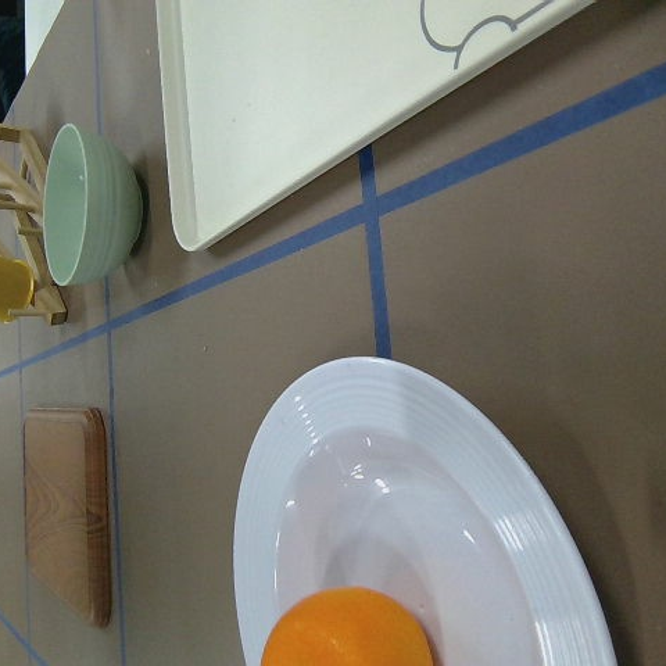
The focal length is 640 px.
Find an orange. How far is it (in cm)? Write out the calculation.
Location: (340, 625)
Edges: (275, 626), (421, 626)
Size in pixels = 421 - 275 = 146 px
Actual size ≈ 6.0 cm
Distance = focal length * actual size / size in pixels = 640 * 6.0 / 146 = 26.3 cm
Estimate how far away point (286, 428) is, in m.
0.313
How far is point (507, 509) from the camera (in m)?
0.210
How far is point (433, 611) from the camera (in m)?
0.266
